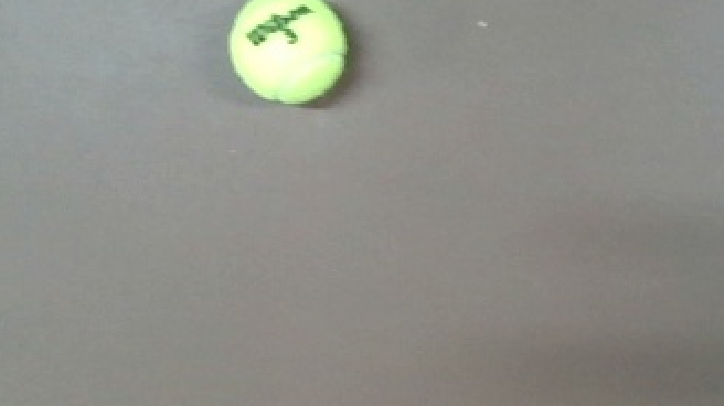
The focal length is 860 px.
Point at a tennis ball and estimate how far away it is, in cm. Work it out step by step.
Pixel: (288, 43)
Endpoints: (230, 46), (345, 46)
Size in pixels = 345 - 230 = 115 px
Real size ≈ 6.8 cm
Distance from the camera = focal length * real size / size in pixels = 860 * 6.8 / 115 = 50.9 cm
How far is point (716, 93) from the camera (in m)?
0.560
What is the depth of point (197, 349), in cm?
59.9
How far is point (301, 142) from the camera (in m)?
0.570
